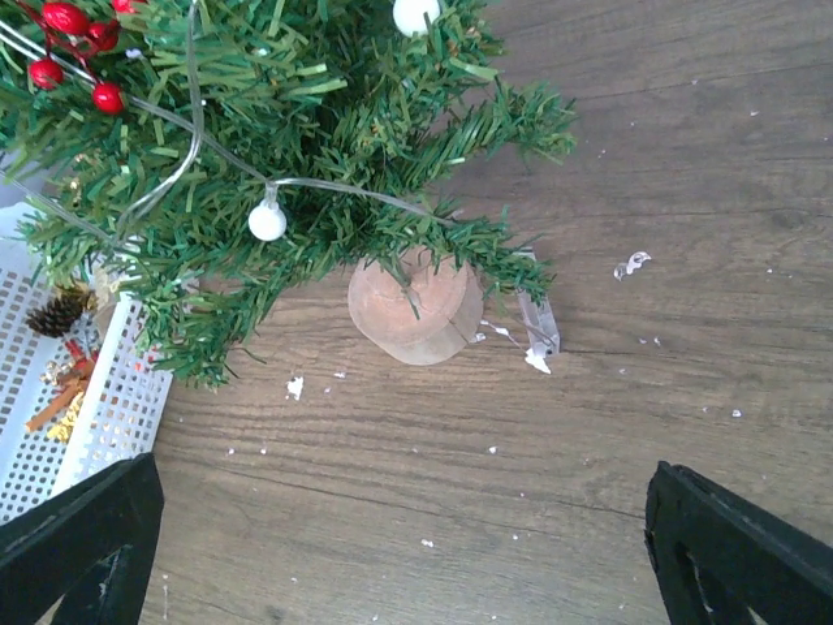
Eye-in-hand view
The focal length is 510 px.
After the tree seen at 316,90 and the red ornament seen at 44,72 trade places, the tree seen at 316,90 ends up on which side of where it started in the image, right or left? Left.
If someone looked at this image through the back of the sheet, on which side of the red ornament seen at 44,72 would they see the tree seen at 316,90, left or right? Left.
